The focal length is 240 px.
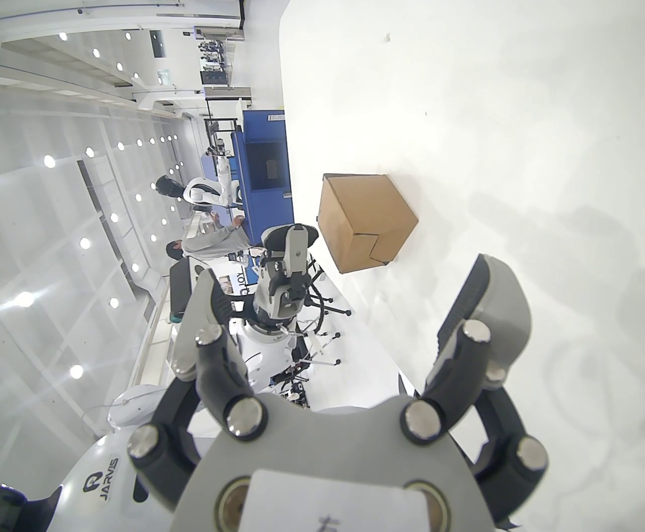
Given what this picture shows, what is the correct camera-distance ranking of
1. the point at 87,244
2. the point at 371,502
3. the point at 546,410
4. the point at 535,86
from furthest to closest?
the point at 87,244, the point at 546,410, the point at 535,86, the point at 371,502

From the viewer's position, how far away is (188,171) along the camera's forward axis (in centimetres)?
589.7

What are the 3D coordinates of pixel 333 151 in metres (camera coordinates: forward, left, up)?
(0.432, -0.008, 0.193)

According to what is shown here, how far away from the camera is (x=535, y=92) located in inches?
5.75

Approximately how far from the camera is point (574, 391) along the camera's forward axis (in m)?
0.15

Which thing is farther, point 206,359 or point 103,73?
point 103,73

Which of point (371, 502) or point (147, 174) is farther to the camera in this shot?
point (147, 174)

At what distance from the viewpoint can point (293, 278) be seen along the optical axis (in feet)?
0.86

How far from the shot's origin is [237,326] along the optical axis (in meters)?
0.35

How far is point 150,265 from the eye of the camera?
577.6 cm

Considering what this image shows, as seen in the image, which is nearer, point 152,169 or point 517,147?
point 517,147

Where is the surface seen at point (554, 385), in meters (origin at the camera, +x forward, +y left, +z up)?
(0.167, -0.161, -0.091)

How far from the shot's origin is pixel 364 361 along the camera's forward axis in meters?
2.12

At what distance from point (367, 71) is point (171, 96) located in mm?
7277

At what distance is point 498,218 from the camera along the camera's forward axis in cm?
18.6

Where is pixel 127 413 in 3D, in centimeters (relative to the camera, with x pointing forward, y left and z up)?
(47.8, 43.2, -32.7)

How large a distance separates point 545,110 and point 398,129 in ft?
0.48

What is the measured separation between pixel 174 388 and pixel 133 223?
7.10m

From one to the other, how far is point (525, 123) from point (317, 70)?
1.343 feet

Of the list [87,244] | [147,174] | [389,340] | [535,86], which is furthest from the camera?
[147,174]

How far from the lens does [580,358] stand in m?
0.15

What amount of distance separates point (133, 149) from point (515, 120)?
7485 mm

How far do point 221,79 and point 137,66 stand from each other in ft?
6.39
